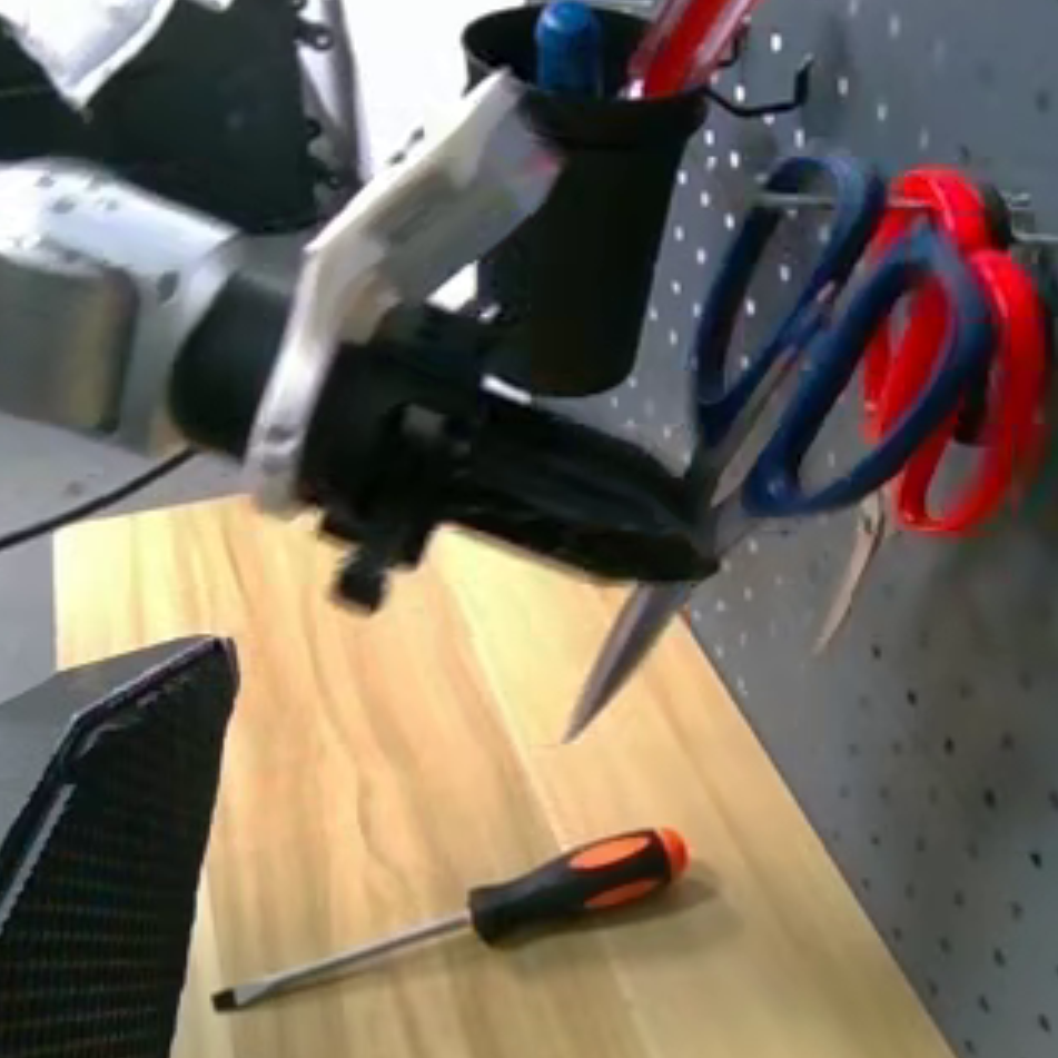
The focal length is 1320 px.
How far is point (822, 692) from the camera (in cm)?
50.1
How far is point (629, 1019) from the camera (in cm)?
46.2
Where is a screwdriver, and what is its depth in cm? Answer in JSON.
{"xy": [619, 869], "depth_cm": 49.2}
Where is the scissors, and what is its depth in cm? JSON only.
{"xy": [742, 468], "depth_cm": 36.1}
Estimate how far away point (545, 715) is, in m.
0.586
